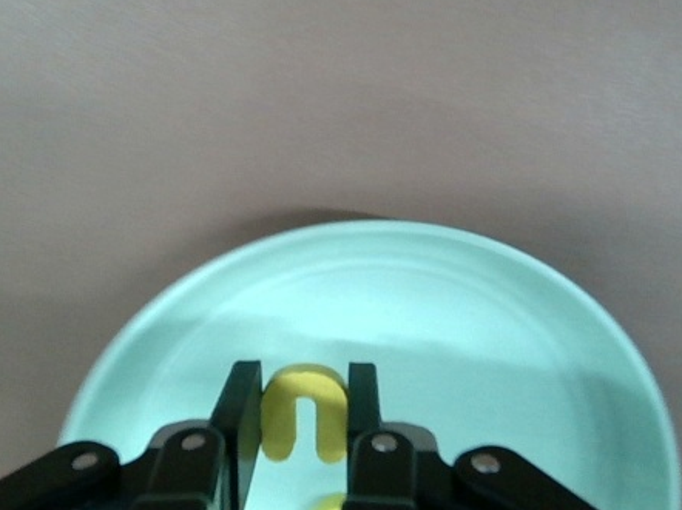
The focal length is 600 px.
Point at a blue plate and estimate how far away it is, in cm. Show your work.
Location: (488, 345)
Opposite edges: (135, 318), (664, 406)
Size in the image = √((664 − 135)² + (406 − 318)²) = 536 px
Physical size ≈ 16.3 cm
Distance from the camera = focal length × physical size ÷ size in the image = 600 × 16.3 ÷ 536 = 18.2 cm
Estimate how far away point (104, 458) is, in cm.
11.1
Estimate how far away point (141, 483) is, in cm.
11.2
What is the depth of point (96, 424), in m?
0.18
